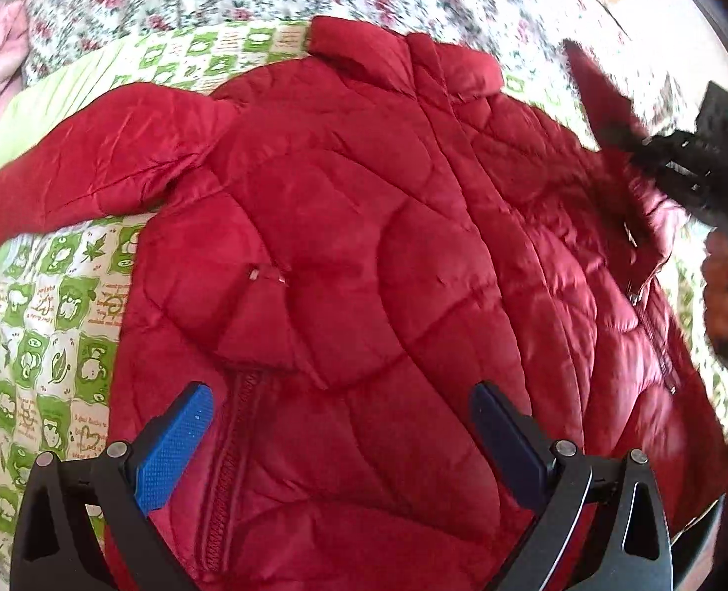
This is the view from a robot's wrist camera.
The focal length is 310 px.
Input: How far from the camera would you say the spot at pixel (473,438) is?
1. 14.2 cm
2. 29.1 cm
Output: 1
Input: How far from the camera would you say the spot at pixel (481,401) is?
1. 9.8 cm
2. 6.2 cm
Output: 1
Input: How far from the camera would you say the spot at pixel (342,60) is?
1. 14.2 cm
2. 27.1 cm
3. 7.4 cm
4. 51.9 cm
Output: 2
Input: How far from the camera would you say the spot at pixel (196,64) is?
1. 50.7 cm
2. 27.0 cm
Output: 2
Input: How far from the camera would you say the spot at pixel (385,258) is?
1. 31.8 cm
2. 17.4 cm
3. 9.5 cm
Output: 2
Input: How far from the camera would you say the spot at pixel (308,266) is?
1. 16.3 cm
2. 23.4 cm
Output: 1
